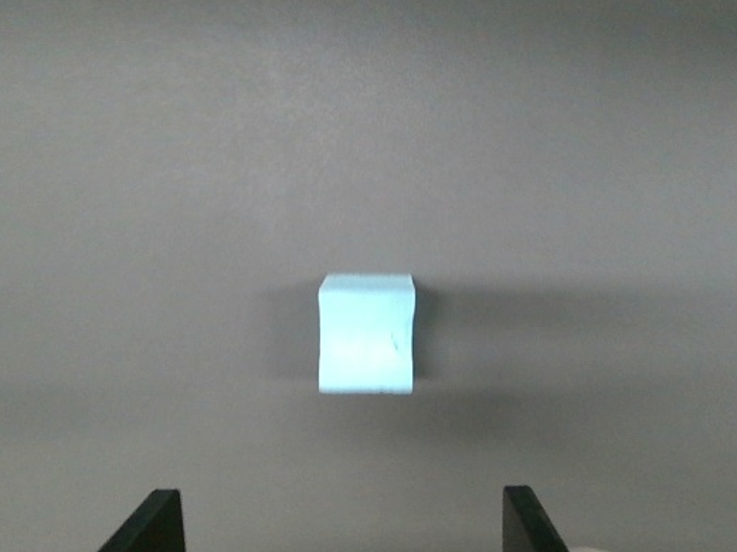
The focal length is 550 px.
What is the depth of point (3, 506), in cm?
42.0
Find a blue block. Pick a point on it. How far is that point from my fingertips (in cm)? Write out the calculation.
Where the fingertips would meet: pixel (345, 523), depth ≈ 16.4 cm
Blue block: pixel (364, 309), depth ≈ 32.4 cm
Ahead = object depth - fingertip depth = 32.4 - 16.4 = 16.0 cm
Right of the fingertips ≈ 0.1 cm
Down from the fingertips ≈ -6.6 cm
Straight-line distance = sqrt(ahead^2 + right^2 + down^2) = sqrt(16.0^2 + 0.1^2 + (-6.6)^2) = 17.3 cm
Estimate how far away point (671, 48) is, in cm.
34.3
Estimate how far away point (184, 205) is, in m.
0.369
